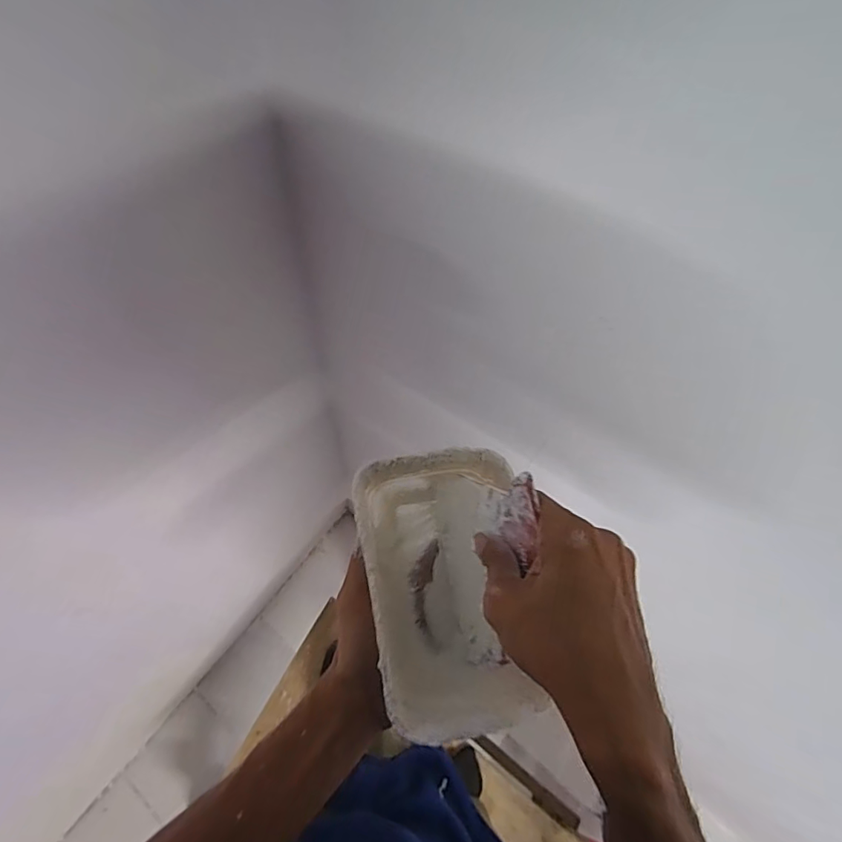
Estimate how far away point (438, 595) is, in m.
0.314
